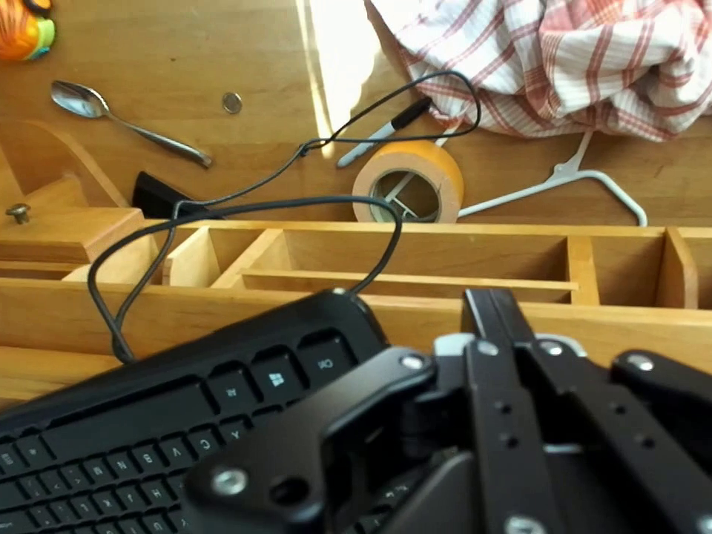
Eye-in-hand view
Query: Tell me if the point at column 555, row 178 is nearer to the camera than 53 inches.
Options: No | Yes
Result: Yes
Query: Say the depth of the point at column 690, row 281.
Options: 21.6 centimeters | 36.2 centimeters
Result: 36.2 centimeters
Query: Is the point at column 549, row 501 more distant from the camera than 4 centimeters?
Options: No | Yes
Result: Yes
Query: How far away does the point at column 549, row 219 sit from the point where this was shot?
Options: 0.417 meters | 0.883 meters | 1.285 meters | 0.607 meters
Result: 0.607 meters
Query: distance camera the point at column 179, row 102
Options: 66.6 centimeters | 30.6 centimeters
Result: 66.6 centimeters
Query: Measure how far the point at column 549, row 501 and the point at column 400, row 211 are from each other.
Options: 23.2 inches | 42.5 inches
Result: 23.2 inches
